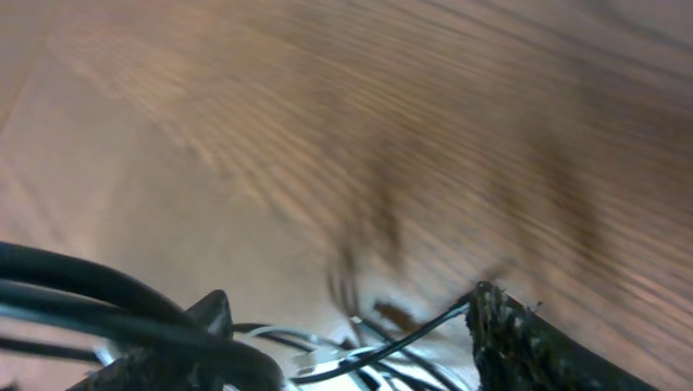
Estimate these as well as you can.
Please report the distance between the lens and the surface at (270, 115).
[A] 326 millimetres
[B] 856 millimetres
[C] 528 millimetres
[A]

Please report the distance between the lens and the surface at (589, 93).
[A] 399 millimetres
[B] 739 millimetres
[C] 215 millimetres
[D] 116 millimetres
[C]

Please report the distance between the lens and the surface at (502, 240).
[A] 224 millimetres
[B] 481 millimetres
[A]

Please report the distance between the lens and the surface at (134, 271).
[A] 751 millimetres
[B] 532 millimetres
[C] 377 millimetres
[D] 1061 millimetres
[C]

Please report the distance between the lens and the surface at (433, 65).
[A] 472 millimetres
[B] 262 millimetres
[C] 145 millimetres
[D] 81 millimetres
[B]

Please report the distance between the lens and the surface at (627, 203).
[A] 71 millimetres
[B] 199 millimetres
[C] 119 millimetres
[B]

